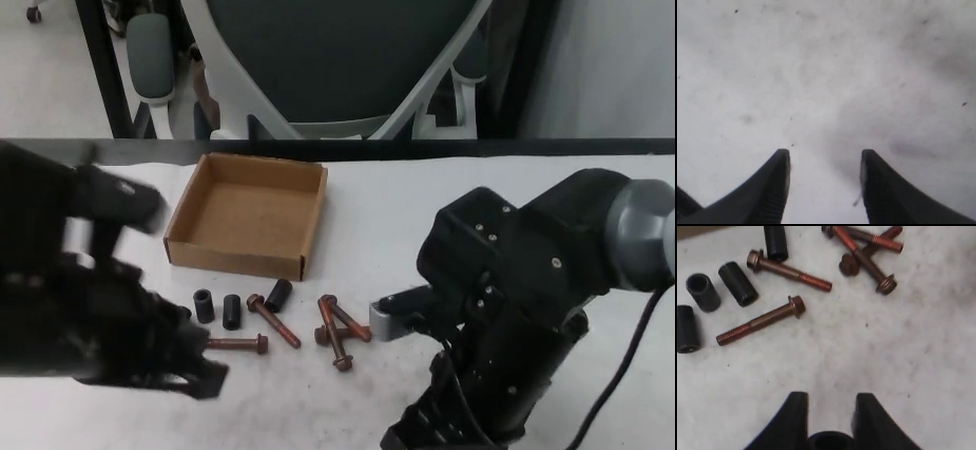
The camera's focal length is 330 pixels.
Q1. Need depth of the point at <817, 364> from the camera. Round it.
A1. ~27 cm.

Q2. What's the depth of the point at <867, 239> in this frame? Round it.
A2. ~29 cm.

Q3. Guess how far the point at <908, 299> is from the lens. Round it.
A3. ~29 cm.

